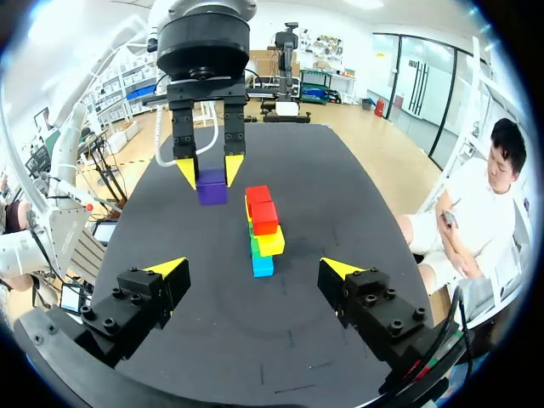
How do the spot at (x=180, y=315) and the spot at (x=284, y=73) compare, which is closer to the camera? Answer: The spot at (x=180, y=315).
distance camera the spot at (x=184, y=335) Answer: 7.6 inches.
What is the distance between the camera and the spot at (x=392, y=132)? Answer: 107.4 inches.
